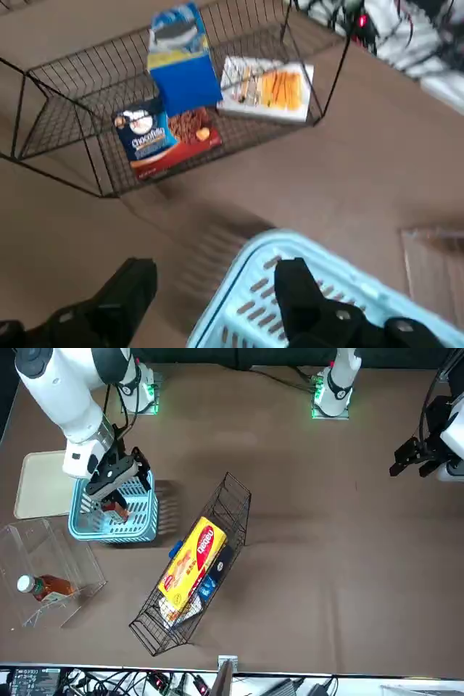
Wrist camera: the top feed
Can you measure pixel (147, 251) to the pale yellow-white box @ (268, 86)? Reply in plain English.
The distance is about 37.2 cm.
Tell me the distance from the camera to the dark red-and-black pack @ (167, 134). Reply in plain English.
It's roughly 47.3 cm from the lens.
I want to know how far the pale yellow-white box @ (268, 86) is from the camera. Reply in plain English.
Around 48.7 cm.
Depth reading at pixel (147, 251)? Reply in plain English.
52.2 cm or so.
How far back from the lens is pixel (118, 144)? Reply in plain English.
53.6 cm or so.
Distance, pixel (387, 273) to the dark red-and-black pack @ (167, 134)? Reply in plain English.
Somewhere around 46.6 cm.
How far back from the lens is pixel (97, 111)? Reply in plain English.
Looks like 54.6 cm.
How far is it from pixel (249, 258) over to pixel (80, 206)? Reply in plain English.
Around 36.7 cm.
